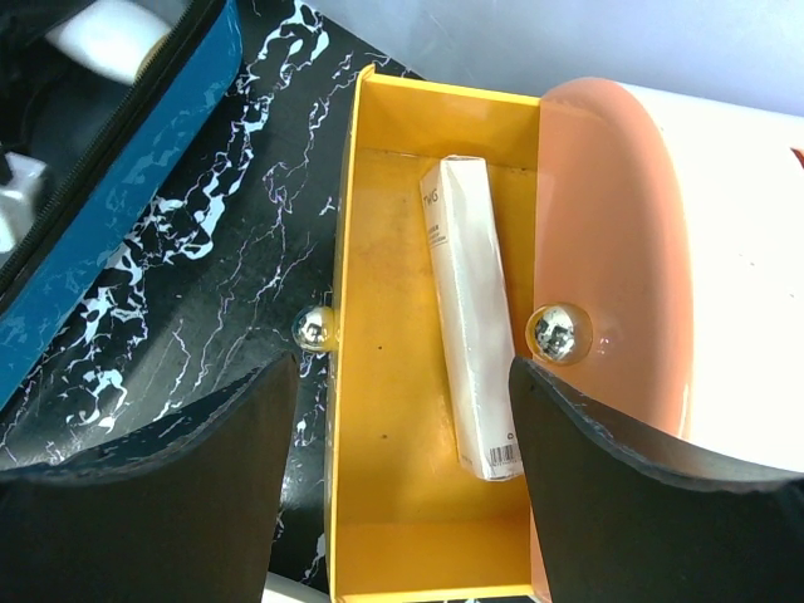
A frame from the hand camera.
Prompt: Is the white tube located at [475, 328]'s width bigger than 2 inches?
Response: nope

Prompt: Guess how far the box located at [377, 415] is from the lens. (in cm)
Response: Estimated at 26.6 centimetres.

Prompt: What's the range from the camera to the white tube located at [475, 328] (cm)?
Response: 24.6 centimetres, roughly.

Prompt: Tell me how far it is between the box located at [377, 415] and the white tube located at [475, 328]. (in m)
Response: Roughly 0.072 metres.

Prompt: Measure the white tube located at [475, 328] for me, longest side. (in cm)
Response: Roughly 16.4 centimetres.

